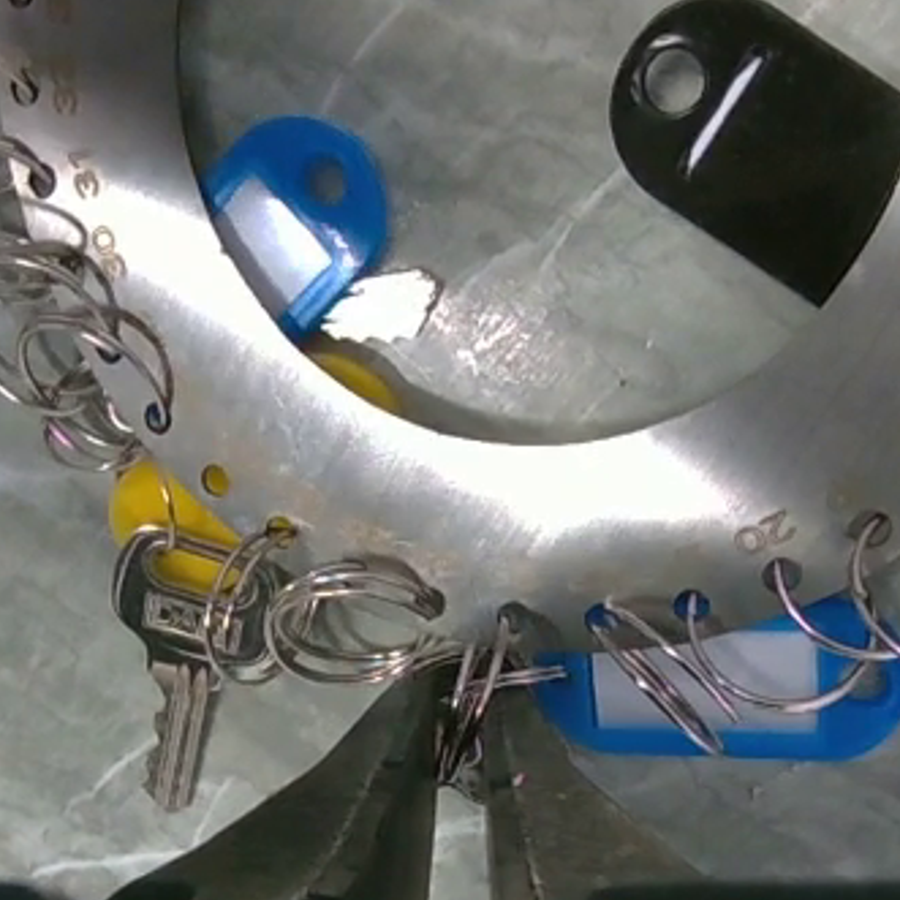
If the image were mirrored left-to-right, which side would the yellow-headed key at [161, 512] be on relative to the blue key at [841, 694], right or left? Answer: right
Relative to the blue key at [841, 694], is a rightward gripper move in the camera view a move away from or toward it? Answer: toward
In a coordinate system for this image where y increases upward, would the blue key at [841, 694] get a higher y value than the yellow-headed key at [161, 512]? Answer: no
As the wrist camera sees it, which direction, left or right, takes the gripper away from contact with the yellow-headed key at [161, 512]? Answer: right
